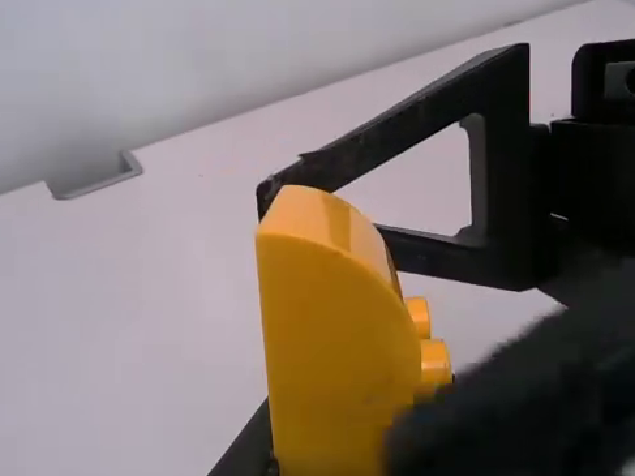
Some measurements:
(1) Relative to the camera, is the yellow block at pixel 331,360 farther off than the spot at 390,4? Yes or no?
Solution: no
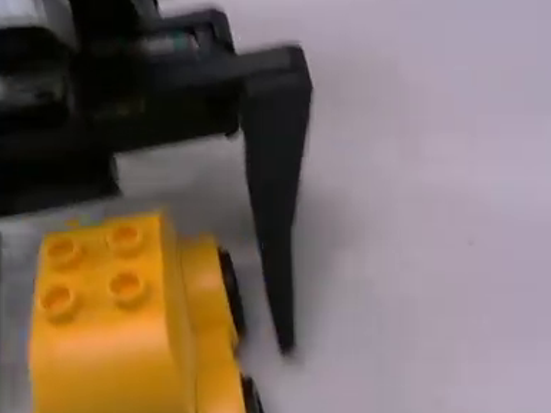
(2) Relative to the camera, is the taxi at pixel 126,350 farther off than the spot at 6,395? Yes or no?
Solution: no
